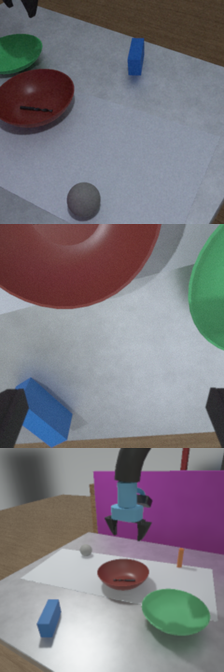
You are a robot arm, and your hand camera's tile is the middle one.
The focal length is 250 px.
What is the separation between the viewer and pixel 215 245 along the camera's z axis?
0.25 metres

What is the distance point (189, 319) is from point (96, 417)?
22.1 centimetres

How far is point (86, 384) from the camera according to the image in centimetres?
37.3

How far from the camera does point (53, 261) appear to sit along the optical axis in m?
0.27

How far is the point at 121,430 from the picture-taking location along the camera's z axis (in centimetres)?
42.4

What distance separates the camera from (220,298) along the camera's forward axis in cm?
29.0

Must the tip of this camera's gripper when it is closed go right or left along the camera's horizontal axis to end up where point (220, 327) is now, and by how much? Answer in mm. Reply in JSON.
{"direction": "right", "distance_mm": 126}

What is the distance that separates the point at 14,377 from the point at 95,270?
0.21m

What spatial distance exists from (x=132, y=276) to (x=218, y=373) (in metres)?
0.21

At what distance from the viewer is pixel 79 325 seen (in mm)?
321

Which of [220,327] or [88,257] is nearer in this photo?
[88,257]

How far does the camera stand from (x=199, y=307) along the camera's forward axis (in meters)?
0.28

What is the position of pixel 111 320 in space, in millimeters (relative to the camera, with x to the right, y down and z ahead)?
(-1, -20, 316)

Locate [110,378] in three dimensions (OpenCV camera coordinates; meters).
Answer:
(-0.002, 0.062, 0.365)

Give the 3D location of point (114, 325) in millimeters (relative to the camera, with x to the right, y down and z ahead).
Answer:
(3, -14, 320)

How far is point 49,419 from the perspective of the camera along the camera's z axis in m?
0.36

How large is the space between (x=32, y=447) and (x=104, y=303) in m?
1.48

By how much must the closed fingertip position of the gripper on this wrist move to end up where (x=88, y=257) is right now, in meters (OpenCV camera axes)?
(-0.027, -0.108, 0.166)

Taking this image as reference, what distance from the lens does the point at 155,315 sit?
31.1 cm

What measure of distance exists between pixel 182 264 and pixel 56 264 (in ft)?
0.45

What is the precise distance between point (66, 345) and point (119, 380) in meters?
0.10
